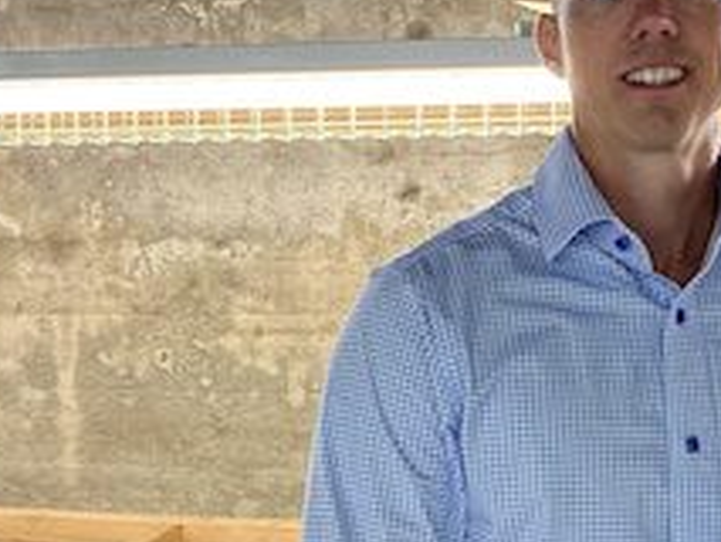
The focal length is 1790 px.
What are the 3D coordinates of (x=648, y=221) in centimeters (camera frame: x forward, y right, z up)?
(144, 23, 4)

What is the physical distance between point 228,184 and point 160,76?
110 cm

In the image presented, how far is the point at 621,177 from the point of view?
143 cm

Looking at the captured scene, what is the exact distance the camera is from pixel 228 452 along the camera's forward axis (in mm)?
3727

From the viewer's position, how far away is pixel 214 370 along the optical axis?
374cm

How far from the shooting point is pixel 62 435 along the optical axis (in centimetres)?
388

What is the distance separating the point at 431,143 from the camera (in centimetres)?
358

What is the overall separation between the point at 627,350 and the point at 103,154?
2.59 metres

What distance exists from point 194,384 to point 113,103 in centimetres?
108

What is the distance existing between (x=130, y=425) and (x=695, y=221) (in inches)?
98.6

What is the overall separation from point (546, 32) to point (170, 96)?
1288 mm

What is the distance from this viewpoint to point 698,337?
1.38 meters

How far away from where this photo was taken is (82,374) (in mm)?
3860

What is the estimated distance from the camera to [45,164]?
3.89 meters

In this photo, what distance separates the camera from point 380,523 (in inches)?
52.4

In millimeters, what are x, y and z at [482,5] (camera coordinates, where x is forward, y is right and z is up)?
(3542, 241, 517)

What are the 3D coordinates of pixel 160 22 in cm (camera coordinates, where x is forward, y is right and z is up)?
(380, -41, 51)

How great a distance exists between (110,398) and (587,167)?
99.4 inches
